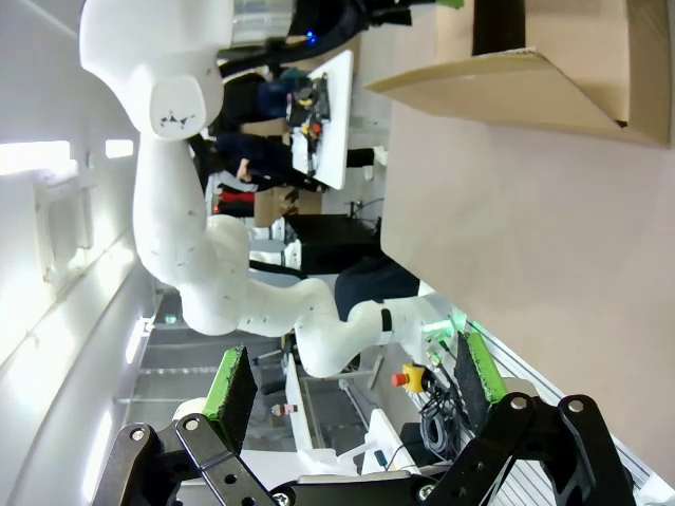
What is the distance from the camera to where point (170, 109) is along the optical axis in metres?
0.30

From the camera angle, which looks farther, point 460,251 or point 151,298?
point 151,298

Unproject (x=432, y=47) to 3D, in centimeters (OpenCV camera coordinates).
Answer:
(20.5, -44.7, 73.6)

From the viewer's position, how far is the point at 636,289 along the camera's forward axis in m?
0.33

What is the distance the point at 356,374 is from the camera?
11.754 feet

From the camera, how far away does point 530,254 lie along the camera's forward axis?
509mm

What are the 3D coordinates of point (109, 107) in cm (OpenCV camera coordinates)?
(-263.7, -170.1, 369.6)

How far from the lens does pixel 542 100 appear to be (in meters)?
0.30

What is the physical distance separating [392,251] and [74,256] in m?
3.15

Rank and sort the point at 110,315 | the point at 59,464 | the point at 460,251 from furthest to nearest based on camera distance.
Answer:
1. the point at 110,315
2. the point at 59,464
3. the point at 460,251

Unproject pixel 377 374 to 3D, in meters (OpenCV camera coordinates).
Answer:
(0.379, 1.143, 3.494)

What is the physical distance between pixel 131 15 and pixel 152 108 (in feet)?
0.29

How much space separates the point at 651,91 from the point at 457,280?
19.33 inches

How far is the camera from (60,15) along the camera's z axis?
86.29 inches

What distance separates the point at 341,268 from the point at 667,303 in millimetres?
2593

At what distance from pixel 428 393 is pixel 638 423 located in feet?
2.44

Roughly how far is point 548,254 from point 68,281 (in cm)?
346.5

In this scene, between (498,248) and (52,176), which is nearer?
(498,248)

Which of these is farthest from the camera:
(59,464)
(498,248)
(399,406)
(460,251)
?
(399,406)

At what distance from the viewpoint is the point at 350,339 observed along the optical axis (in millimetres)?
824

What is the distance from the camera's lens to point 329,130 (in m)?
1.74

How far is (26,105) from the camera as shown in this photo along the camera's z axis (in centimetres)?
194.0

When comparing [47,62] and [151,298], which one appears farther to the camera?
[151,298]
